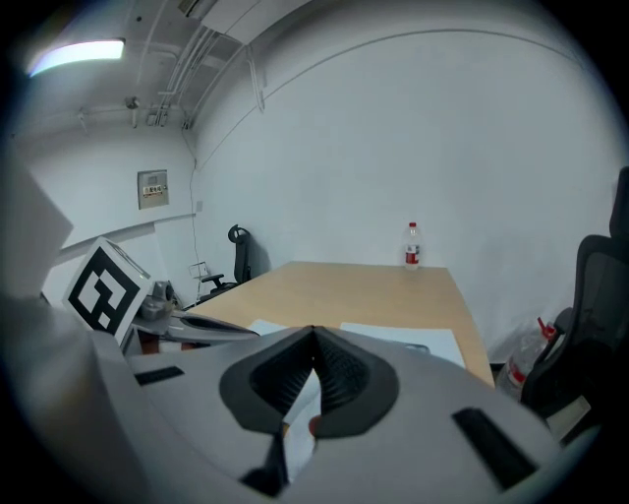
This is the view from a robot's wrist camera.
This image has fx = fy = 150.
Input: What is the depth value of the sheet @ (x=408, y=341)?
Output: 9 inches
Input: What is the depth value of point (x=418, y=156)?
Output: 22 inches
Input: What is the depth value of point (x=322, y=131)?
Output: 29 inches
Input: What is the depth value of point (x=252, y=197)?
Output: 47 inches
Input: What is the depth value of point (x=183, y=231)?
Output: 69 inches
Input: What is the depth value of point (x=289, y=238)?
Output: 43 inches
